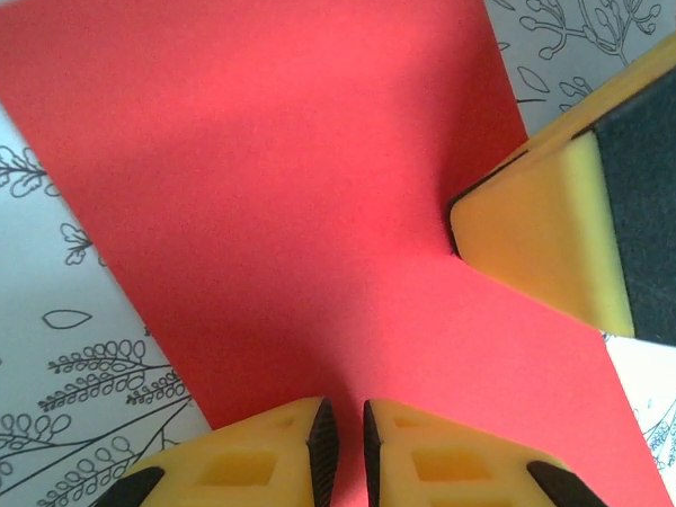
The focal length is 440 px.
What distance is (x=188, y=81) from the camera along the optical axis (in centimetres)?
8.2

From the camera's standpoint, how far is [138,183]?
0.079 meters

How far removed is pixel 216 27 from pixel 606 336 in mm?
129

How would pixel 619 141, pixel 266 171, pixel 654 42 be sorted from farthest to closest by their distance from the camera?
pixel 654 42 → pixel 266 171 → pixel 619 141

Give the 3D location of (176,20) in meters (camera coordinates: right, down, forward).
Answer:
(-0.030, -0.043, 0.080)

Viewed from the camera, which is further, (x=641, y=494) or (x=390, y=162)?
(x=641, y=494)

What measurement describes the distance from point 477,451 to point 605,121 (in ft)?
0.171

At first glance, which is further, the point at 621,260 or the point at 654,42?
the point at 654,42

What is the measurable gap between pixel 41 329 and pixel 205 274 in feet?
0.094

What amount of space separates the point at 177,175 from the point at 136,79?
0.018m

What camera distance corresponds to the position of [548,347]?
0.118m

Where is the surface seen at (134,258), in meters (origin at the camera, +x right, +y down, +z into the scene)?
(-0.037, 0.001, 0.079)

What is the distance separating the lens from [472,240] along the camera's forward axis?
0.097 metres

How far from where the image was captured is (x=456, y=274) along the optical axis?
0.106 m

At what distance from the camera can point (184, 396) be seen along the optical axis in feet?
0.270

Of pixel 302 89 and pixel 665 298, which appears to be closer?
pixel 665 298

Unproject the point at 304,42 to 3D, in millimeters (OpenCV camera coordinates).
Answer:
(-7, -43, 90)

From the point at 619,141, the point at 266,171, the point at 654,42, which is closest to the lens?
the point at 619,141

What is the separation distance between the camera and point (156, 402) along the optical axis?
81mm

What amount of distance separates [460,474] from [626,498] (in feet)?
0.325

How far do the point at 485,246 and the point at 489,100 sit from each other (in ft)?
0.130

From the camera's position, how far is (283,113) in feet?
0.290

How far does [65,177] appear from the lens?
74 mm
